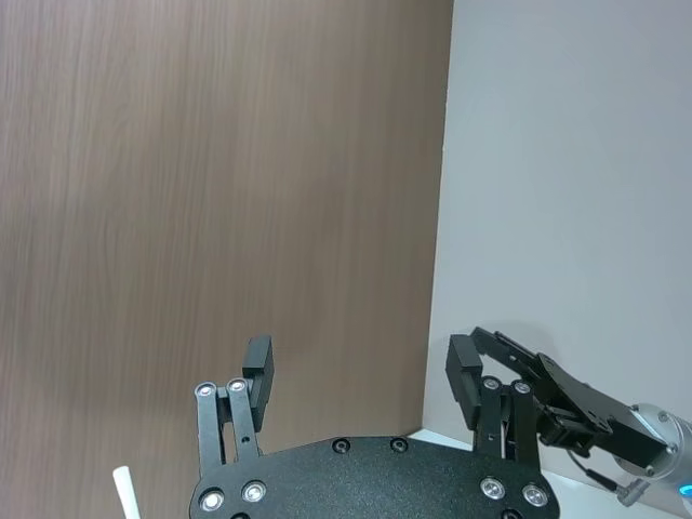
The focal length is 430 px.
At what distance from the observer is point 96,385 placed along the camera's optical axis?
0.401 m

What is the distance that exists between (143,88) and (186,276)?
19.7 centimetres

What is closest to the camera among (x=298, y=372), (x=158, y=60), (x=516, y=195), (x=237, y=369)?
(x=158, y=60)

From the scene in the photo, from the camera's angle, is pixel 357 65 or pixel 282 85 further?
pixel 357 65

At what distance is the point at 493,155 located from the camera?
841 mm

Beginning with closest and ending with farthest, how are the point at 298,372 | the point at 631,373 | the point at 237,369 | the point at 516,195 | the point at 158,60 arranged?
the point at 158,60, the point at 237,369, the point at 298,372, the point at 631,373, the point at 516,195

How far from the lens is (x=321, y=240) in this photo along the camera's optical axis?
636 mm

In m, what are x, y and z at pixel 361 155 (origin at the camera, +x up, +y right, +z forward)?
(0.180, 0.025, 0.699)

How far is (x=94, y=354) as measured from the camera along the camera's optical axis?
39.7 cm

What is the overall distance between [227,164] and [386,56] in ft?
1.304

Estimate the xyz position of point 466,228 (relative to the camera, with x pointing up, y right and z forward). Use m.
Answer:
(0.074, 0.246, 0.875)

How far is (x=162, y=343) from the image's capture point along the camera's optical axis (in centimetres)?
44.8

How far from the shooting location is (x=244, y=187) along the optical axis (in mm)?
523

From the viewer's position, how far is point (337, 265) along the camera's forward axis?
668mm

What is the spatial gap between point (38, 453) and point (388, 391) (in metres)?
0.551

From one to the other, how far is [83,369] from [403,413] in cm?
60.5

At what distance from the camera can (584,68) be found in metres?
0.723

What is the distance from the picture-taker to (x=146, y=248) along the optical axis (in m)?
0.432

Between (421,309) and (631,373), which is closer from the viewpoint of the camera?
(631,373)

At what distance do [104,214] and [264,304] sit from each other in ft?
0.725

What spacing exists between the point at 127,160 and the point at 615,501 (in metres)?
0.837

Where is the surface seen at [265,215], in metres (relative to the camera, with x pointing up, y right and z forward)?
(0.063, -0.105, 0.550)

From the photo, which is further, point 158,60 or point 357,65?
point 357,65
